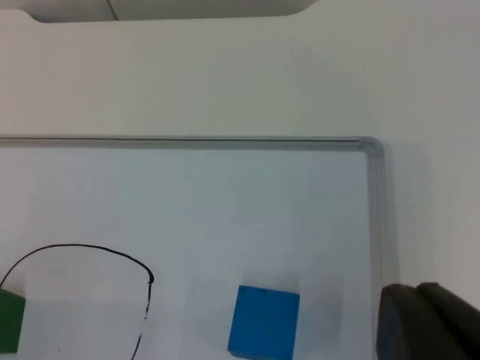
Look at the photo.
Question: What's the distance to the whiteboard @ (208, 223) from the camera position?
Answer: I'd say 453 mm.

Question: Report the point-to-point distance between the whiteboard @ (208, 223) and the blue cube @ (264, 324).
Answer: 134 mm or so.

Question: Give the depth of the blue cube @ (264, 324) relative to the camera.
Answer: Roughly 350 mm from the viewpoint.

